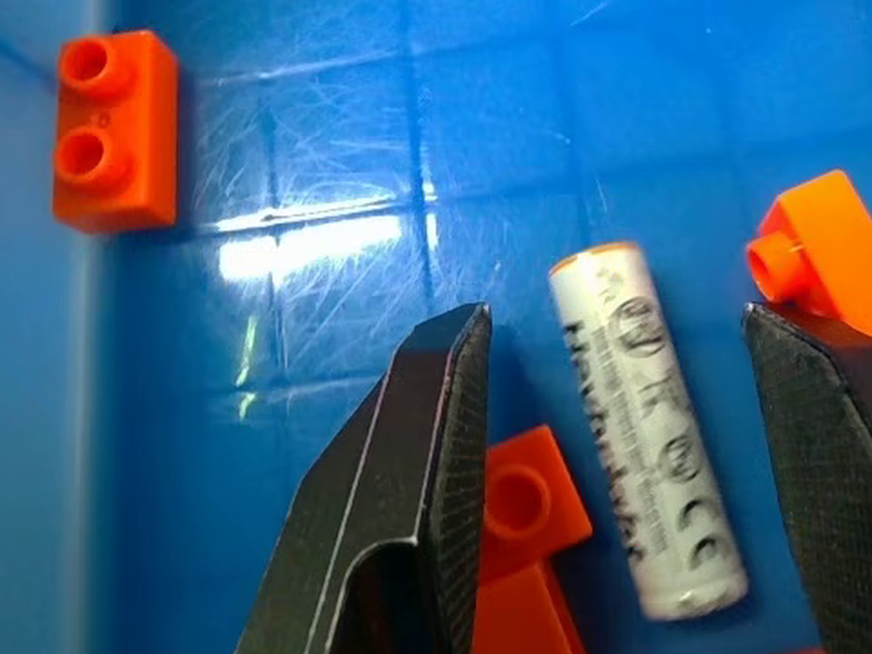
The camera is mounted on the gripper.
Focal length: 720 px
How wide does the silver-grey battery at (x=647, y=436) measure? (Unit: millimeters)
14 millimeters.

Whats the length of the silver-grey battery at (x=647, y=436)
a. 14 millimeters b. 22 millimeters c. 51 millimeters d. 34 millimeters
c.

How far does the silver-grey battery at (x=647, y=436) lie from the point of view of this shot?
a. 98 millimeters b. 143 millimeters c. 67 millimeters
a.

